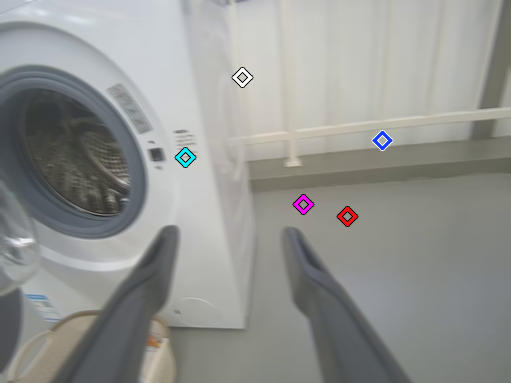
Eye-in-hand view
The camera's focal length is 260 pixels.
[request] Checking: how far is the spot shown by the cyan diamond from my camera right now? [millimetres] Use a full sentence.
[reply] From where the picture was taken, the spot shown by the cyan diamond is about 413 mm away.
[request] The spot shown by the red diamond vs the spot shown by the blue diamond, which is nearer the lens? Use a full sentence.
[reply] In this photo, of the spot shown by the red diamond and the spot shown by the blue diamond, the one closer to the camera is the spot shown by the red diamond.
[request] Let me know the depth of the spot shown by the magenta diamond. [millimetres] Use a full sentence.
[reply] The distance between the lens and the spot shown by the magenta diamond is 1145 mm.
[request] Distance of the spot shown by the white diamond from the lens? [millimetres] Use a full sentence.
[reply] In this image, the depth of the spot shown by the white diamond is roughly 1263 mm.
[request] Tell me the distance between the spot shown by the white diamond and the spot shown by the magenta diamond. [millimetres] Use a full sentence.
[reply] The vector from the spot shown by the white diamond to the spot shown by the magenta diamond has a length of 652 mm.
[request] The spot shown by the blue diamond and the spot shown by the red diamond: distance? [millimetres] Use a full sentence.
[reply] A straight line from the spot shown by the blue diamond to the spot shown by the red diamond would be 608 mm long.
